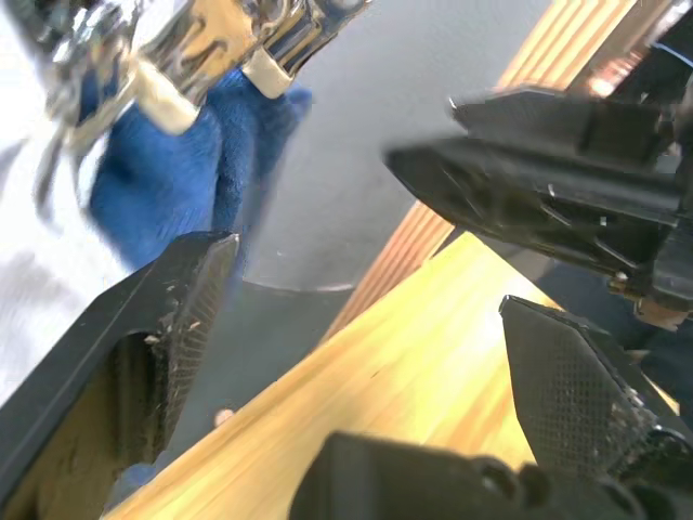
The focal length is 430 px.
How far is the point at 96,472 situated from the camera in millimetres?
60

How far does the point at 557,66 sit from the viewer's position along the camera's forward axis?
0.39m

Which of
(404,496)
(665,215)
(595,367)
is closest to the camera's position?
(404,496)

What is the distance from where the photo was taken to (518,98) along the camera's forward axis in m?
0.13

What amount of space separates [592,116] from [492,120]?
28 mm

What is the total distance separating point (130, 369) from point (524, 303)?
8.4 centimetres

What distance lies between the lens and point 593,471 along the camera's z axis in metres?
0.07

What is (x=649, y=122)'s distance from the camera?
11.6 centimetres

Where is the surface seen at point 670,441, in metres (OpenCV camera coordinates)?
(0.048, 0.026, 0.061)

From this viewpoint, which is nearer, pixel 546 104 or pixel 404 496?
pixel 404 496

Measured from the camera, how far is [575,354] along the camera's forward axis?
7.9 cm

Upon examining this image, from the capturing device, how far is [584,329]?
8.2cm

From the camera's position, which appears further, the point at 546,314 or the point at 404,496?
the point at 546,314

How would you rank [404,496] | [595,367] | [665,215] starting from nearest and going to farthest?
[404,496] → [595,367] → [665,215]

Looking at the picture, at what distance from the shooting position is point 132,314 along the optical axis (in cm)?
6.4

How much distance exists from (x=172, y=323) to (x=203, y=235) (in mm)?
28

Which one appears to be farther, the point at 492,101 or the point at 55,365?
the point at 492,101

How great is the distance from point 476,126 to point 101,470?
12.7 cm

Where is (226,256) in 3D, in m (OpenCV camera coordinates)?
(-0.024, -0.001, 0.089)

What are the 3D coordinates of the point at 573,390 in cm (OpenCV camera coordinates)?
(4.3, 2.4, 7.8)

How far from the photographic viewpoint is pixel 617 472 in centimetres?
6.6
